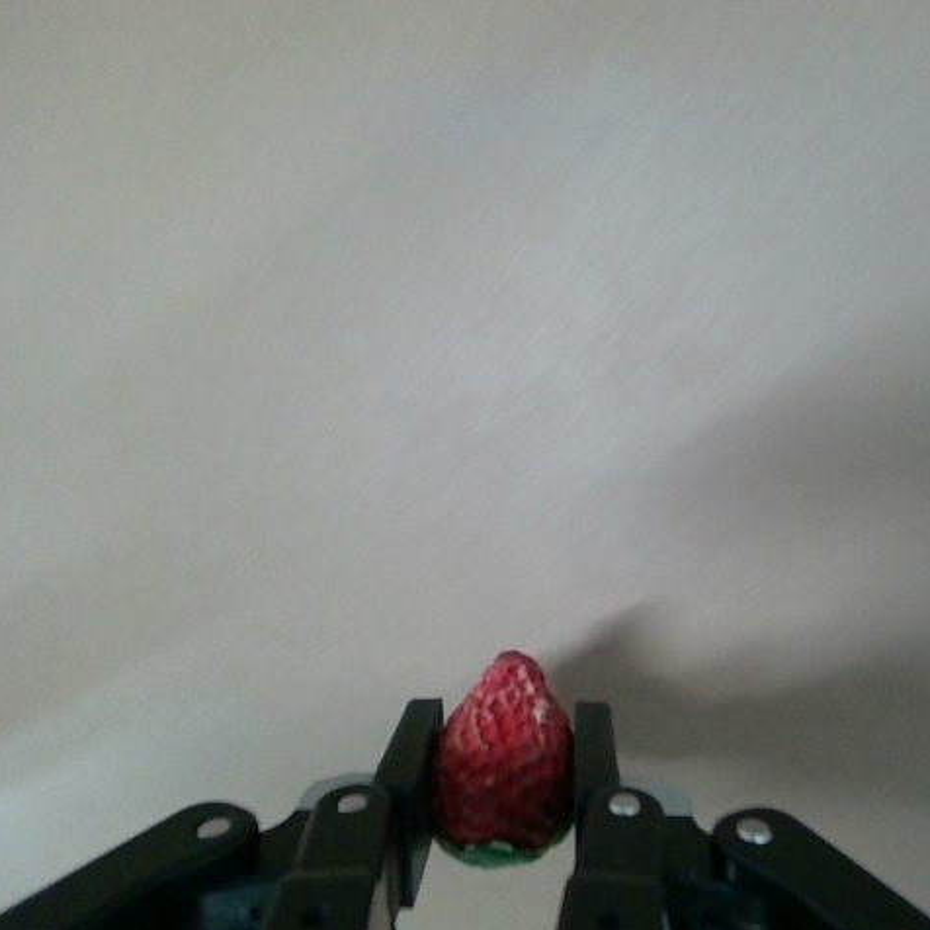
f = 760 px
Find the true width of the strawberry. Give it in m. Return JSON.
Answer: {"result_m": 0.025}
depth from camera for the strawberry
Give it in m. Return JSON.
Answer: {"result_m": 0.129}
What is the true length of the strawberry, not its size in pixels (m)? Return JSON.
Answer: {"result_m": 0.036}
